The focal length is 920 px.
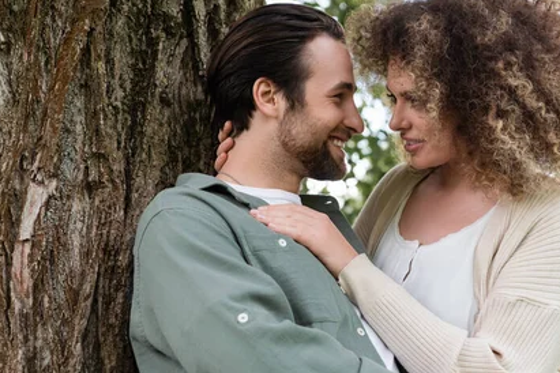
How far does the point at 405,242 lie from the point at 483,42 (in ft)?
2.11

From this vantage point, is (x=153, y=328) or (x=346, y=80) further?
(x=346, y=80)

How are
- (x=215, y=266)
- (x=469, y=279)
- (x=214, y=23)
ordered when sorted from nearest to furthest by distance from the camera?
(x=215, y=266)
(x=469, y=279)
(x=214, y=23)

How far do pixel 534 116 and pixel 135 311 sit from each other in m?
1.28

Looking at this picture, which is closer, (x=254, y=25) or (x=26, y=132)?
(x=26, y=132)

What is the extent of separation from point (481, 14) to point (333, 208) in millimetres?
749

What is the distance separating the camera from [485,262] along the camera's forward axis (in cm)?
252

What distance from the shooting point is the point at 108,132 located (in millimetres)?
2574

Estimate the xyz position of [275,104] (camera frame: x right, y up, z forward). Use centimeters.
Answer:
(-1, 26, 289)

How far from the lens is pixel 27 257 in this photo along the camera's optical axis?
2.34 metres

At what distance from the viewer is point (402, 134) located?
2851mm

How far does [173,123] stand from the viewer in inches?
109

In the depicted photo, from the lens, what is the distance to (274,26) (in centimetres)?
292

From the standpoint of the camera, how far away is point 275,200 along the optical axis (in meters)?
2.74

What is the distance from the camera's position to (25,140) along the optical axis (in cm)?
243

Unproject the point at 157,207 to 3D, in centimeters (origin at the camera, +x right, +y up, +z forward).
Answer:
(-31, -5, 232)

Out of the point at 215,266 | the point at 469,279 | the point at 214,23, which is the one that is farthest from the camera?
the point at 214,23

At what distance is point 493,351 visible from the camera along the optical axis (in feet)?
7.63

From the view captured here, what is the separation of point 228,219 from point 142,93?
585mm

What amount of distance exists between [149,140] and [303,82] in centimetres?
53

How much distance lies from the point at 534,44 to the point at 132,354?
1484 millimetres

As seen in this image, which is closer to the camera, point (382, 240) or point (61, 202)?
point (61, 202)

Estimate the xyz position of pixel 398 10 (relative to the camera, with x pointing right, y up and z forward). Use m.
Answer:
(0.38, 0.56, 2.92)
